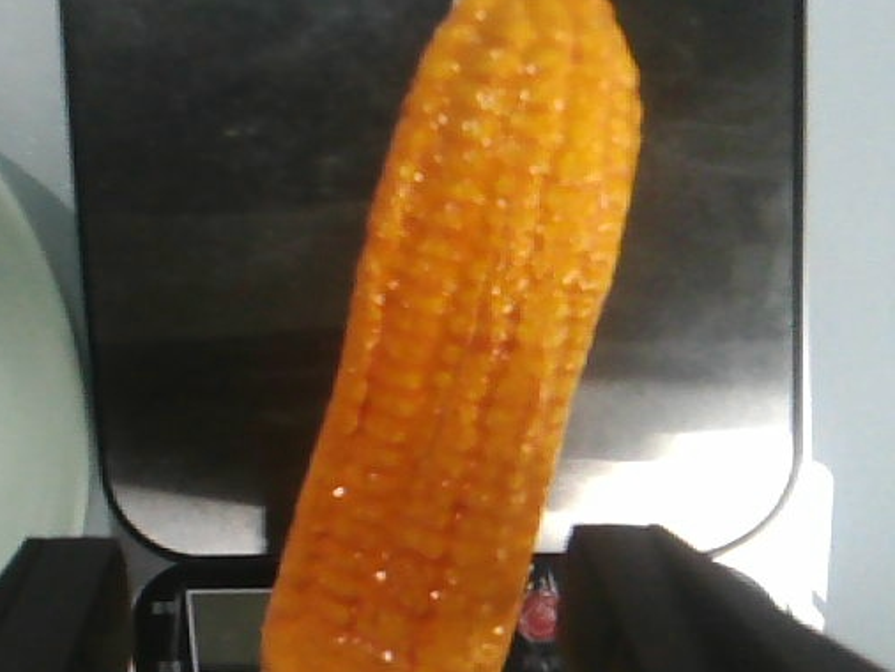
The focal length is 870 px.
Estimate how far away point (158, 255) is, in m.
0.173
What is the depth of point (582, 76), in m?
0.128
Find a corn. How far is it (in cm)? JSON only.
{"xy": [499, 209], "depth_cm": 12.8}
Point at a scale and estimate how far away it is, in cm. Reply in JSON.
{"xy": [236, 82], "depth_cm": 16.7}
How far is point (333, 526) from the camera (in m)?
0.137
